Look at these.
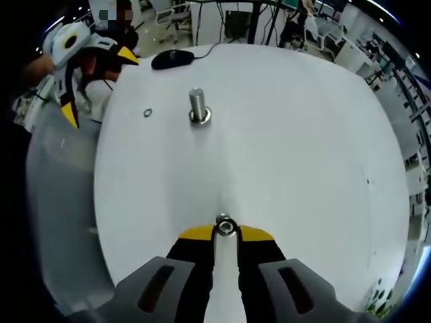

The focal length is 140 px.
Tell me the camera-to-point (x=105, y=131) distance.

Around 225 mm

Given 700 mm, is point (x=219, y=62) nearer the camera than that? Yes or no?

Yes

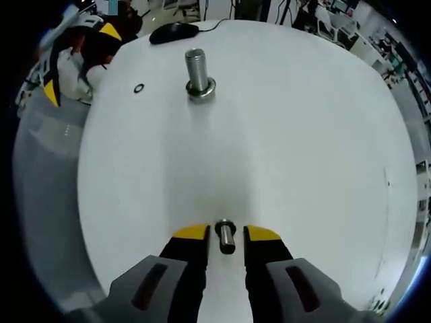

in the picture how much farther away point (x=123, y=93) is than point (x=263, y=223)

Around 40 mm

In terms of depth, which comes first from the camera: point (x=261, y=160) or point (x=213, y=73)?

Point (x=261, y=160)

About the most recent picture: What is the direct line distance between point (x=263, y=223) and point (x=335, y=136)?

Around 163 mm

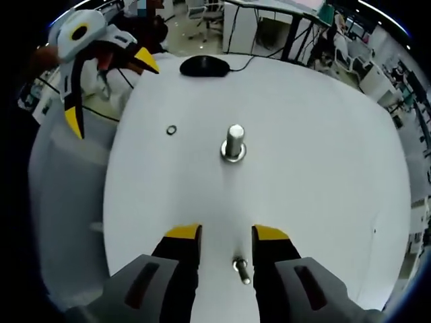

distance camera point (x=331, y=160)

Around 215 mm

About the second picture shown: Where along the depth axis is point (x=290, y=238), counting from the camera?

Around 130 mm

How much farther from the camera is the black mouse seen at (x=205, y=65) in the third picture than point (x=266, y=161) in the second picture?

103 mm

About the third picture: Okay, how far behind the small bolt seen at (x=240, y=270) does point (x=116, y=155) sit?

Around 72 mm

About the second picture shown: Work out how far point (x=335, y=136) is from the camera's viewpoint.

Around 157 mm

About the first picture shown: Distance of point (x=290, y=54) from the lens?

Around 327 mm

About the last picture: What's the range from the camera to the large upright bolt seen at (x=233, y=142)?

Around 162 mm

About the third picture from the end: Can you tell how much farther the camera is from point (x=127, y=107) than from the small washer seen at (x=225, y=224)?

Around 113 mm

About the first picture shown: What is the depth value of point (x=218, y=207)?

Around 191 mm

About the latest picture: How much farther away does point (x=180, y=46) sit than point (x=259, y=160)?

Around 1356 mm

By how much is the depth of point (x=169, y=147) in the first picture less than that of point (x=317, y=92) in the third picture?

56 mm

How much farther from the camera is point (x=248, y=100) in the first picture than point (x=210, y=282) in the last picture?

93 mm

